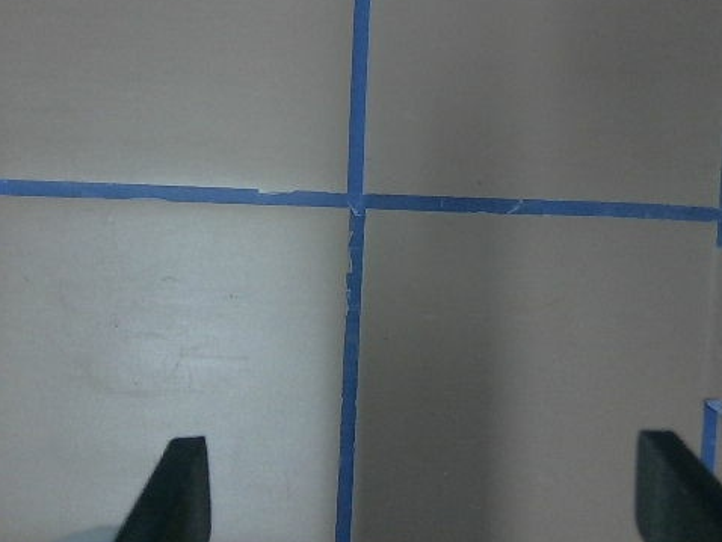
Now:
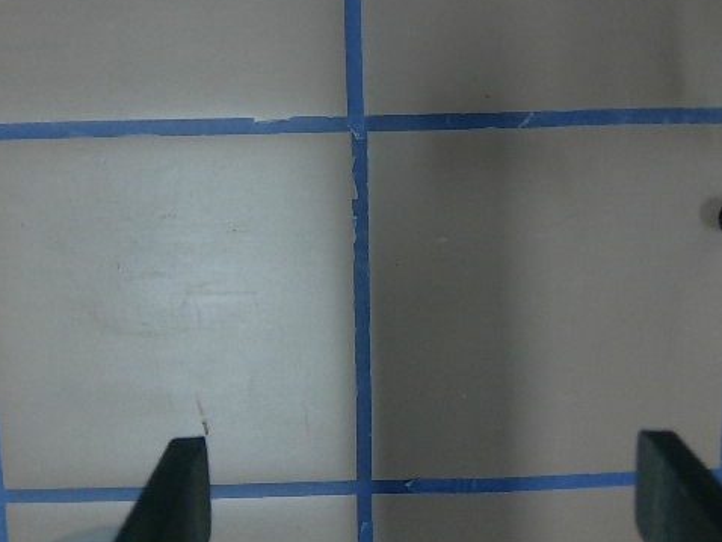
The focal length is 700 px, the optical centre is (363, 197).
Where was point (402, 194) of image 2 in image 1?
[395, 270]
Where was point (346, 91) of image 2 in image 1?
[348, 169]
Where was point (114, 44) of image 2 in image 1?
[131, 113]
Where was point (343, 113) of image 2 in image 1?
[343, 190]
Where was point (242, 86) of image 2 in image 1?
[249, 159]
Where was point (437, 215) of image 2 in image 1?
[427, 292]
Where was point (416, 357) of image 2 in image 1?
[399, 431]
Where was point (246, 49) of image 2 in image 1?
[256, 125]
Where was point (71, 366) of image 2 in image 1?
[60, 421]
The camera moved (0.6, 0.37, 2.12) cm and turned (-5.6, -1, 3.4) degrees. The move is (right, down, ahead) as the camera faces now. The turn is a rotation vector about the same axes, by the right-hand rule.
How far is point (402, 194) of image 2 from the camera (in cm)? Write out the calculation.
In image 1: (395, 270)
Lens distortion: small
With the camera's turn undone = (395, 270) rotated by (5.6, 1, -3.4) degrees = (409, 199)
Disparity in x = 409 - 402 = 7 px, too small to triangulate
Estimated depth ~ 43.4 cm
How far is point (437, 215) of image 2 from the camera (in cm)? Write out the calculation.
In image 1: (427, 292)
Lens distortion: small
With the camera's turn undone = (427, 292) rotated by (5.6, 1, -3.4) degrees = (442, 219)
Disparity in x = 442 - 437 = 5 px, too small to triangulate
Estimated depth ~ 43.6 cm
